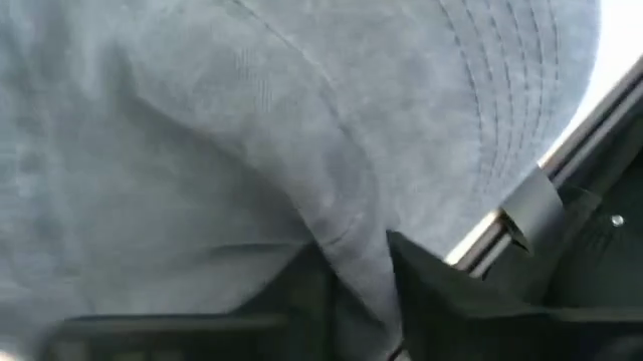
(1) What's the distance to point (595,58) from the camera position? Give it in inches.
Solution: Roughly 5.5 in
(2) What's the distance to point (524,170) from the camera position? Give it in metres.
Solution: Roughly 0.145 m
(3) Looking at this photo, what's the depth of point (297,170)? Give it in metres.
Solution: Roughly 0.100 m
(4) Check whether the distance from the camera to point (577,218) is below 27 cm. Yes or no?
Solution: Yes
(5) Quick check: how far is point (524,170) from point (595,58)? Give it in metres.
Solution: Roughly 0.055 m
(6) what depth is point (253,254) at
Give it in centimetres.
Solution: Roughly 11.4 cm
